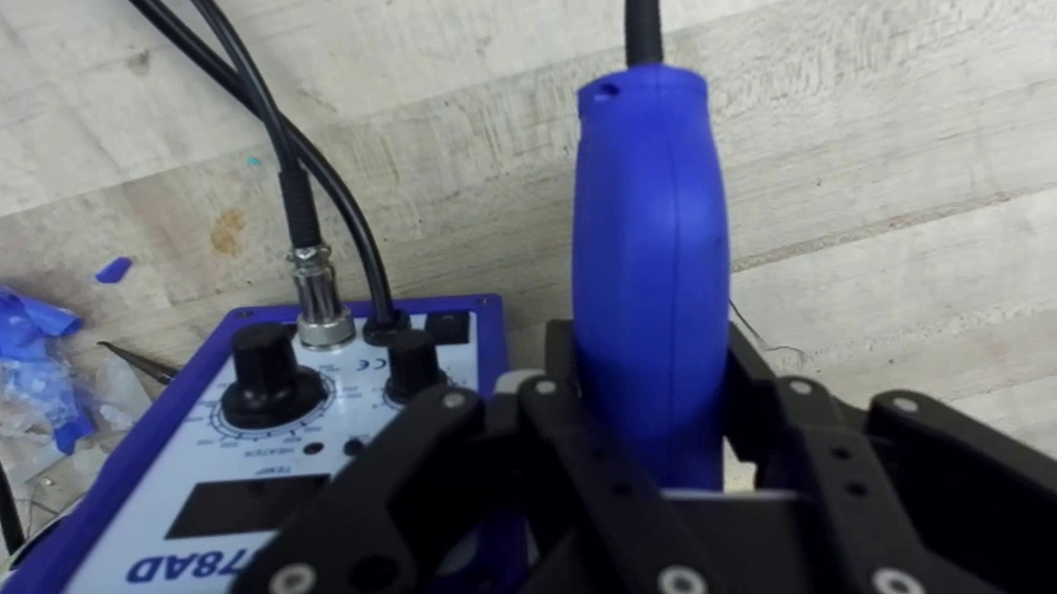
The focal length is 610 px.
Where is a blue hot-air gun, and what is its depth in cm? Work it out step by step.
Pixel: (649, 206)
Edge pixels: (572, 245), (728, 245)
Span in the image = 728 − 572 = 156 px
Real span ≈ 3.4 cm
Distance from the camera = focal length × real span / span in the image = 610 × 3.4 / 156 = 13.3 cm
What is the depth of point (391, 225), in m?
0.220
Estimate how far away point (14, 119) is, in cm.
19.5
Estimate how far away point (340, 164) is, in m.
0.209
